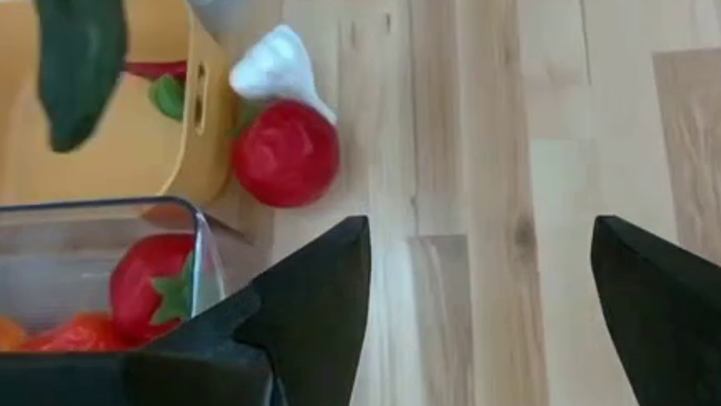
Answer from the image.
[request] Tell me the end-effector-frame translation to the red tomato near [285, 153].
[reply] 0.097m to the left, then 0.055m down, then 0.200m forward.
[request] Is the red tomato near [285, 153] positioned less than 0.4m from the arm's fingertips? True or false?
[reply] True.
